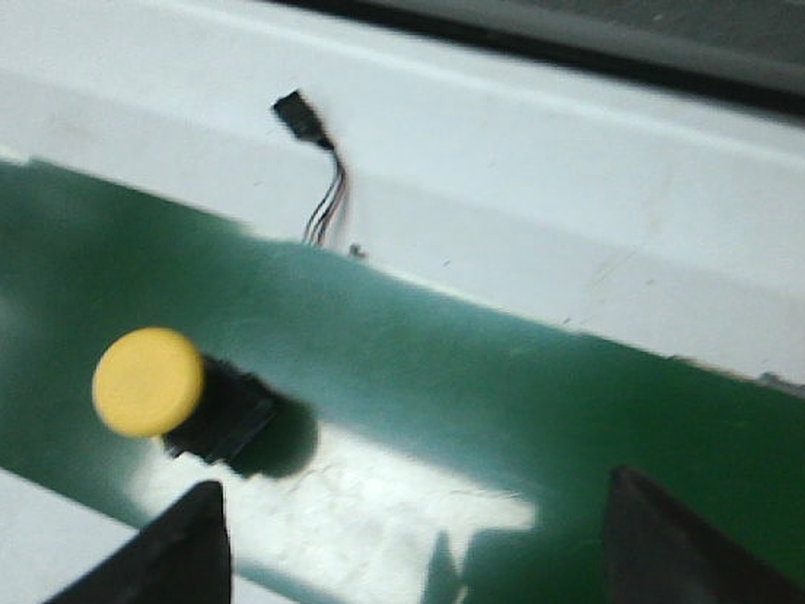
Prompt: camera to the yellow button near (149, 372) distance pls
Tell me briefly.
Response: The camera sees the yellow button near (149, 372) at a depth of 237 mm.

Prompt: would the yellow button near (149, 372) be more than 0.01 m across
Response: Yes

